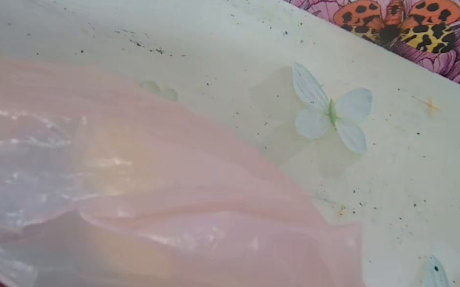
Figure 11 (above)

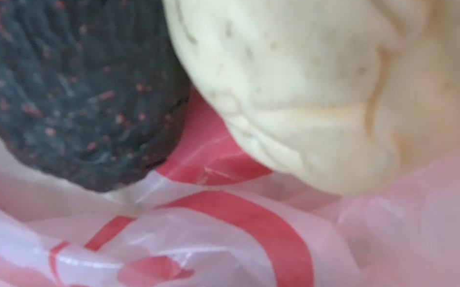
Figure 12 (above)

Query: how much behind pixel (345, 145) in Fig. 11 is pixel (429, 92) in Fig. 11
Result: Approx. 64 mm.
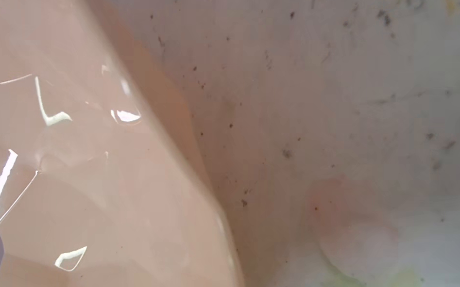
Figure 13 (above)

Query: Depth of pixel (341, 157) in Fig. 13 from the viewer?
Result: Approx. 132 mm.
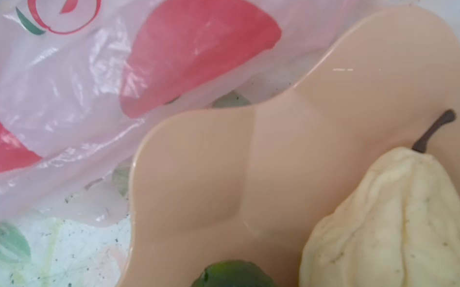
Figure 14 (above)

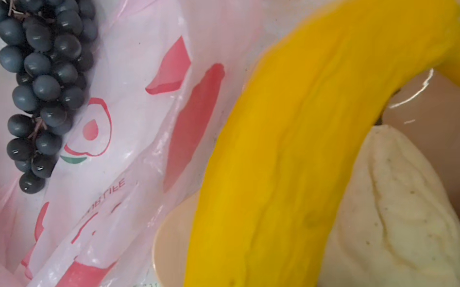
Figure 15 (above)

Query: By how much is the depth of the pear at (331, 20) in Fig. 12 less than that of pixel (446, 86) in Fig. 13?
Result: 60 mm.
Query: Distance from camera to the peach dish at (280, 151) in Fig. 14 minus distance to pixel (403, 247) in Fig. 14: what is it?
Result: Approx. 33 mm.
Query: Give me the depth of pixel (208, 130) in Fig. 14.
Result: Approx. 125 mm.
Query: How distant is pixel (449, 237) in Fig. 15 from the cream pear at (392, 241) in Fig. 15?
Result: Approx. 21 mm.
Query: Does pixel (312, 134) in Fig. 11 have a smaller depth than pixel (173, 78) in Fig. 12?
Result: No.
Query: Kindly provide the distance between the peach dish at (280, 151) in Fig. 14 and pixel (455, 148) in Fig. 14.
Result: Approx. 71 mm.
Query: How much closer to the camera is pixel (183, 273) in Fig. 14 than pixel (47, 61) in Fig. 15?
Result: 117 mm.
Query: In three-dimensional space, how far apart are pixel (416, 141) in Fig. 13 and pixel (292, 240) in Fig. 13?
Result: Approx. 66 mm.
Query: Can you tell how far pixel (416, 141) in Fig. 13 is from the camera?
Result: Approx. 115 mm.
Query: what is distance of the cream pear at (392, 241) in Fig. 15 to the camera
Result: Approx. 116 mm.
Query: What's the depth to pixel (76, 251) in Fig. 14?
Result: Approx. 181 mm.
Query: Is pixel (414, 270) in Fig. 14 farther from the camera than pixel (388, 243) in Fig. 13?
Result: No.
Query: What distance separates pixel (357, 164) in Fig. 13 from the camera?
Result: Approx. 129 mm.
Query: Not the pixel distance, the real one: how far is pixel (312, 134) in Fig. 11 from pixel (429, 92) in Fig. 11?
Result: Approx. 189 mm.
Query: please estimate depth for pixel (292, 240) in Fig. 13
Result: Approx. 150 mm.
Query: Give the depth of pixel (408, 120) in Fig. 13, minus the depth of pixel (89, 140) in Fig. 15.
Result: -159 mm.
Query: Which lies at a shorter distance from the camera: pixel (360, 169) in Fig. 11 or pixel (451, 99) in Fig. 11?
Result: Pixel (360, 169) in Fig. 11.
